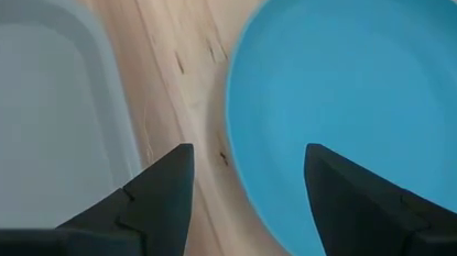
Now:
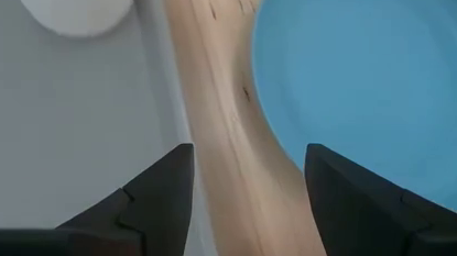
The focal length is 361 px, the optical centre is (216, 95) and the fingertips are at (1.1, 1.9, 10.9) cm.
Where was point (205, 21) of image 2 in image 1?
[171, 74]
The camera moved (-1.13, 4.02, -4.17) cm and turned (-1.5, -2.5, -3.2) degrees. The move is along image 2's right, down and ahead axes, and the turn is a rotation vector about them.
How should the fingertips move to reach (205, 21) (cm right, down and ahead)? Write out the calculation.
Same point in image 1: (171, 74)
Lens distortion: small
With the camera's turn undone = (171, 74) rotated by (1.5, 2.5, 3.2) degrees = (188, 63)
Shift in y = 63 - 21 = 42 px
Pixels from centre = 63 - 95 = -32 px
Depth = (focal length · move down - pixels from centre · move ahead) / shift = (361 · 4.02 - (-32) · (-4.17)) / 42 = (1451.22 - 133.44) / 42 = 1317.78 / 42 = 31.4 cm
Right of the camera = (x - centre x) · depth / focal length = (205 - 216) · 31.4 / 361 = -1.0 cm
Down from the camera = (y - centre y) · depth / focal length = (21 - 95) · 31.4 / 361 = -6.4 cm
From the fingertips = (right, down, depth) - fingertips = (-1.0, -6.4, 31.4) - (1.1, 1.9, 10.9) = (-2.1, -8.3, 20.5) cm
Is that point where the fingertips would close? no
